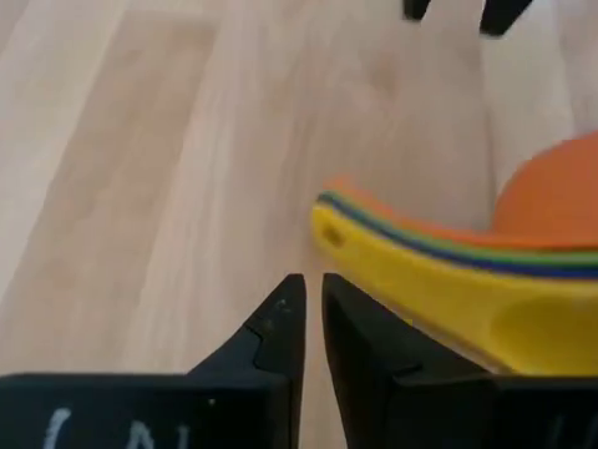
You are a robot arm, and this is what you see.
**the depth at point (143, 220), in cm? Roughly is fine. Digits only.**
15

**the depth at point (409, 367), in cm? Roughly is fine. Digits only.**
6

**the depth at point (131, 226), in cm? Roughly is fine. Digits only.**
15

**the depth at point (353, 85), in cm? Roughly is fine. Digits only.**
20

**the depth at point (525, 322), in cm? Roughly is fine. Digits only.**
11

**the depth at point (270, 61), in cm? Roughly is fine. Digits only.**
20

